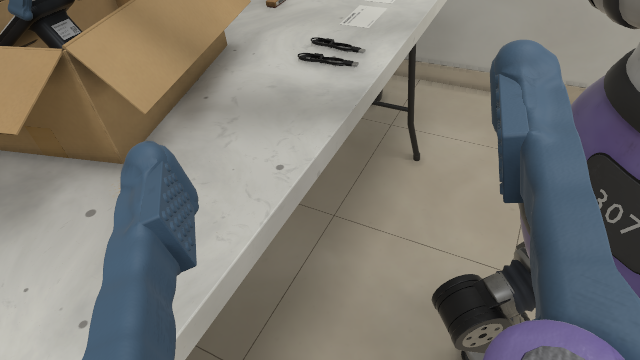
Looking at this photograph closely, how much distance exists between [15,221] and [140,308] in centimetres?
62.1

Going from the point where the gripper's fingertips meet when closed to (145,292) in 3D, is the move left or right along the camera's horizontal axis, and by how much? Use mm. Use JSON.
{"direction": "left", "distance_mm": 41}

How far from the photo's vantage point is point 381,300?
126.5 centimetres

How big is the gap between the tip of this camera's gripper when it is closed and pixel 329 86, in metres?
0.668

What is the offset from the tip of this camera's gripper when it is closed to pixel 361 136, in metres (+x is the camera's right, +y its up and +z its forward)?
(0.187, 0.182, 1.742)

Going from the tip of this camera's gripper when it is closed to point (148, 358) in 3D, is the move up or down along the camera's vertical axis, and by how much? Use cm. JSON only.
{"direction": "down", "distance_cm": 5.1}

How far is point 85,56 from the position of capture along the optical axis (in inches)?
21.08

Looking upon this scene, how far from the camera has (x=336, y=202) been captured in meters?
1.583

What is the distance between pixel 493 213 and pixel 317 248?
649 millimetres

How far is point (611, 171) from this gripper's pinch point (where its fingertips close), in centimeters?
39.2

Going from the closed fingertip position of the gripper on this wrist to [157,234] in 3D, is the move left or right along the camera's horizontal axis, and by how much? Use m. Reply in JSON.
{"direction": "left", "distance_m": 0.046}

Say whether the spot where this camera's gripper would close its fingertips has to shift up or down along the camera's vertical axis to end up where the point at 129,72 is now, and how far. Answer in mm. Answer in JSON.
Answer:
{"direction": "up", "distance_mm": 134}

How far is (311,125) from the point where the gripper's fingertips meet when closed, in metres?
0.564

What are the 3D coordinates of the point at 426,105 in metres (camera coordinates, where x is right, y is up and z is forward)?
(0.523, 0.366, 2.024)

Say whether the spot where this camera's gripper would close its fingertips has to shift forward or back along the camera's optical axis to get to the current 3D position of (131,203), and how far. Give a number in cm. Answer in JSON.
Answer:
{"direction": "back", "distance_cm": 1.9}

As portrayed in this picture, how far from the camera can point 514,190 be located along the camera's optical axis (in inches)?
3.94

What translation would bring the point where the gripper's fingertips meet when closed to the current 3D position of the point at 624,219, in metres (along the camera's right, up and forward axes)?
(0.291, -0.054, 0.262)

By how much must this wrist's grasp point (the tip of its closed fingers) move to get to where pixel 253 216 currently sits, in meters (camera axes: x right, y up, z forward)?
(-0.091, -0.065, 0.415)

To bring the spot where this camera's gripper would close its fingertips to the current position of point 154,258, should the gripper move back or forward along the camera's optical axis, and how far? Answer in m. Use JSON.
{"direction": "back", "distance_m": 0.031}

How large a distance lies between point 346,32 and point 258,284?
82.4cm
